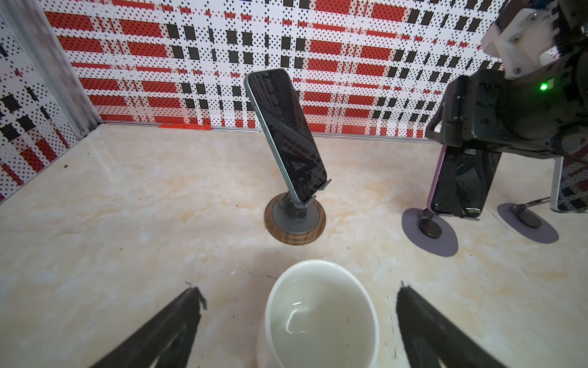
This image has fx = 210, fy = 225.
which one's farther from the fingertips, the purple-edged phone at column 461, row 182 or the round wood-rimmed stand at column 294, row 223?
the purple-edged phone
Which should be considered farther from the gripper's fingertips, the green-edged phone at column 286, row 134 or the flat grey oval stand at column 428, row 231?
the flat grey oval stand
